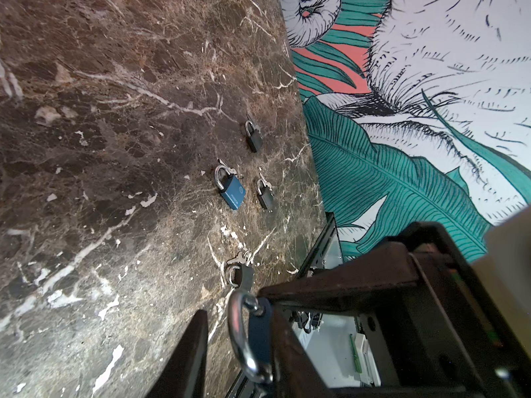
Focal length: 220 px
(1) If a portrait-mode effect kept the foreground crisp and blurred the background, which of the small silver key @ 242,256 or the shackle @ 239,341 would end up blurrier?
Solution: The small silver key.
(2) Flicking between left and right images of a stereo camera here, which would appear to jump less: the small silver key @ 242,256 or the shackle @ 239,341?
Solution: The small silver key.
